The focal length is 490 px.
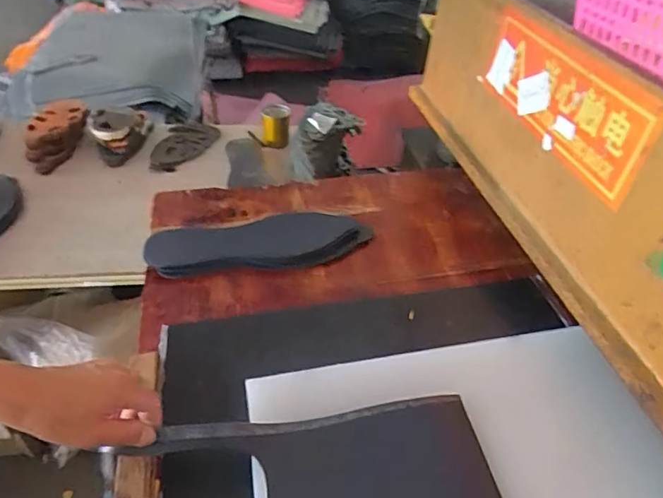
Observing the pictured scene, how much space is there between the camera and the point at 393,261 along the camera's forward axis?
78.8 centimetres

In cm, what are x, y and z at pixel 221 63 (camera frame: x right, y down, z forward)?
(-57.1, -96.6, 254.3)

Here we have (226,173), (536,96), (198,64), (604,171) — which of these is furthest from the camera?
(198,64)

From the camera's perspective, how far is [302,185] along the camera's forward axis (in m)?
0.939

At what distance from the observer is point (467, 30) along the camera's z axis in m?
0.842

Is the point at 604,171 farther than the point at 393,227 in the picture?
No

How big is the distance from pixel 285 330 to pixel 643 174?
18.84 inches

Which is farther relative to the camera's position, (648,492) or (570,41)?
(570,41)

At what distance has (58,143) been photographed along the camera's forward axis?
120.6cm

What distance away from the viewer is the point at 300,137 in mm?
1036

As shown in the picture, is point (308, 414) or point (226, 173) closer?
point (308, 414)

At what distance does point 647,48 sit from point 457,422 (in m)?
0.457

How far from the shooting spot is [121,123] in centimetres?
121.8

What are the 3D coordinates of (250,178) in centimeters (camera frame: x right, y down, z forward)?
(-19.3, -16.9, 117.4)

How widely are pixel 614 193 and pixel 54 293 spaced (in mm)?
1304

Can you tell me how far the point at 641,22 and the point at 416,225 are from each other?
1.432 ft

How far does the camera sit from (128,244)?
101.9cm

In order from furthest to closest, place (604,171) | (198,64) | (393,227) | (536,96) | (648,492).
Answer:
(198,64) > (393,227) > (536,96) > (604,171) > (648,492)

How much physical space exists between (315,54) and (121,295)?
1929mm

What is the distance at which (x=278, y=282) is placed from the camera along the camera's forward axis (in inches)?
29.38

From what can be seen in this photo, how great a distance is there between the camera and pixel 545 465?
0.514 metres

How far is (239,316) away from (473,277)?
36.2 cm

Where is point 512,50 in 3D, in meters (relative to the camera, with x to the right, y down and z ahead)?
(0.275, -0.300, 0.721)
